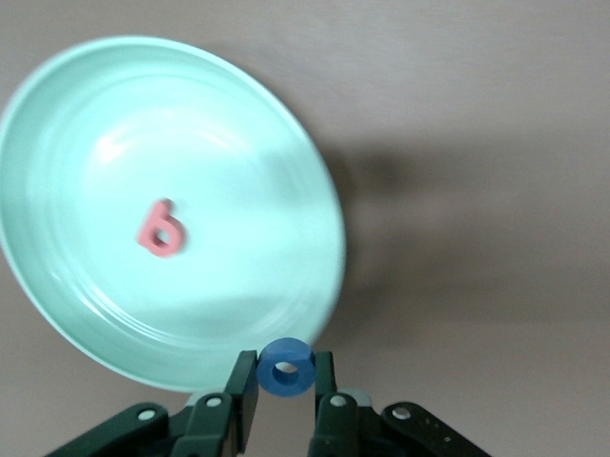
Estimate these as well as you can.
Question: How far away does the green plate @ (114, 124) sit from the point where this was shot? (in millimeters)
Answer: about 197 mm

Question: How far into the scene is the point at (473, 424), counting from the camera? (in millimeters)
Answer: about 232 mm

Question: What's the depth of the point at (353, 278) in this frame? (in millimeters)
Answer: about 213 mm

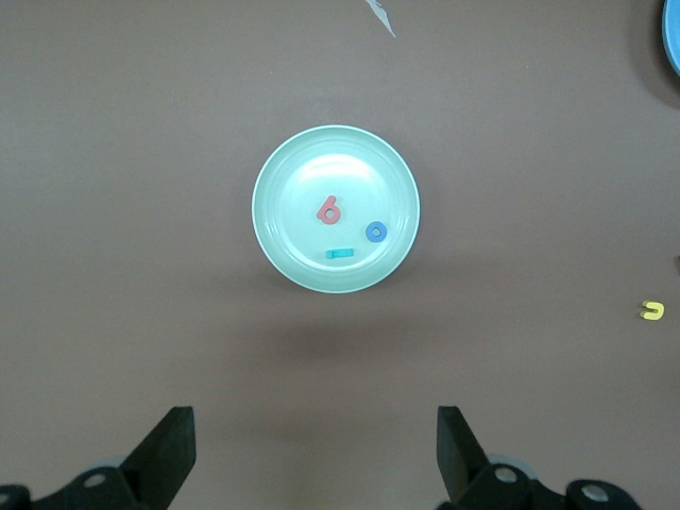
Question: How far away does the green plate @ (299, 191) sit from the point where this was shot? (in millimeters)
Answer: about 497 mm

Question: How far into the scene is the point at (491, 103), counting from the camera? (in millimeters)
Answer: about 487 mm

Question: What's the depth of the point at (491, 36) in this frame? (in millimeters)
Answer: about 475 mm

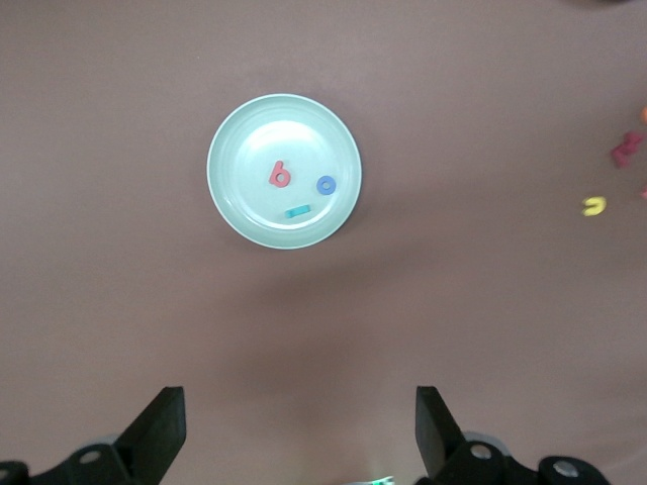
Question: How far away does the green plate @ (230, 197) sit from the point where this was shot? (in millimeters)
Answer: about 518 mm

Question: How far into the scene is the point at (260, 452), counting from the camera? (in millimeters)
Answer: about 640 mm

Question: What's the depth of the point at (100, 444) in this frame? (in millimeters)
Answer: about 109 mm

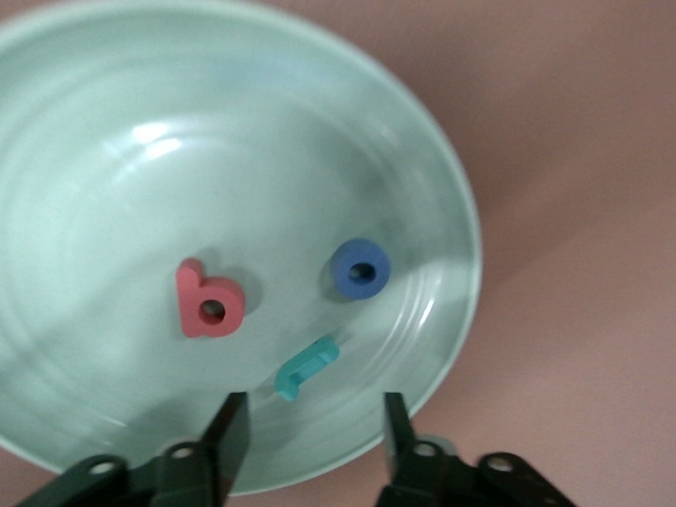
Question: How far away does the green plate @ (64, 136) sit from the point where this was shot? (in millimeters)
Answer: about 128 mm

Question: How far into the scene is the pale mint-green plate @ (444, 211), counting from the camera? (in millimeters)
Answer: about 147 mm

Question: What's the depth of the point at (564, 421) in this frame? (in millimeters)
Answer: about 244 mm

